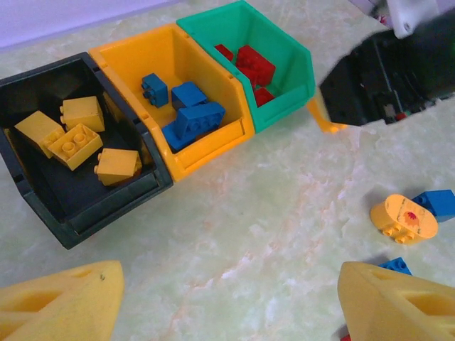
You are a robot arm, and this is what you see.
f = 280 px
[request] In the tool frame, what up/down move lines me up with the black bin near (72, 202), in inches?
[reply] The gripper's vertical error to the black bin near (72, 202), expressed in its own frame, is 4.2 in down.
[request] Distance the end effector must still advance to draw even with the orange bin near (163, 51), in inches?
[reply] 13.4 in along the approach axis.
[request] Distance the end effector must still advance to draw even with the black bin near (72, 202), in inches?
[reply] 7.0 in along the approach axis.
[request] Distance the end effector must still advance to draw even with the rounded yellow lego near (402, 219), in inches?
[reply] 7.2 in along the approach axis.
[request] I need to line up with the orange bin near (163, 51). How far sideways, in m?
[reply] Just about 0.095 m to the left.
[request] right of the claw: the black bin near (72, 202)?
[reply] no
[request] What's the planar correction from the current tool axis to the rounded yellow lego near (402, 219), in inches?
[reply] Move 7.6 in to the right and 5.1 in down.
